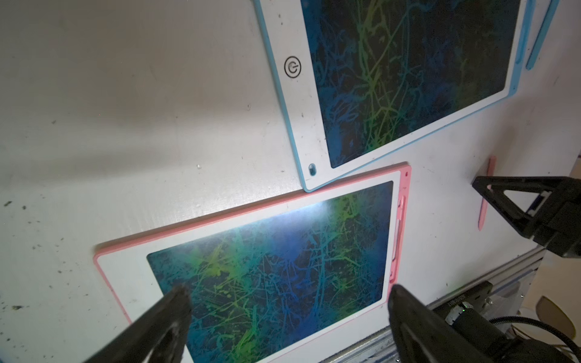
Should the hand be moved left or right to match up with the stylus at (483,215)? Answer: right
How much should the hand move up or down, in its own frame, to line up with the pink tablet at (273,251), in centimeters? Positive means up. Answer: -5.5
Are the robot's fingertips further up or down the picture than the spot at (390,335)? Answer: up
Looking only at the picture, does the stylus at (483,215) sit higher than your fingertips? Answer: yes
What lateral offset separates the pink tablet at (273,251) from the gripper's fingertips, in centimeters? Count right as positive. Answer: -1.5
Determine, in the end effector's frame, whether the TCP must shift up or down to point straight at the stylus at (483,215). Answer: down
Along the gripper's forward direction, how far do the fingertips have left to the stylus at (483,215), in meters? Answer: 0.199
